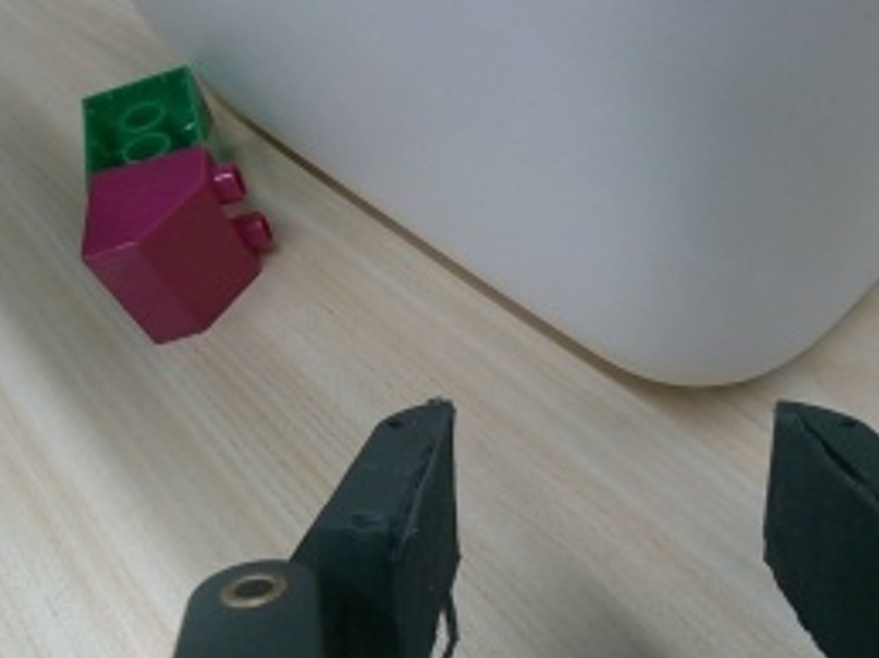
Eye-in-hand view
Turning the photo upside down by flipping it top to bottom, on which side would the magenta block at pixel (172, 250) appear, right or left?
left

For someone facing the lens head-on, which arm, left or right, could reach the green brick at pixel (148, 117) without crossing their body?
right

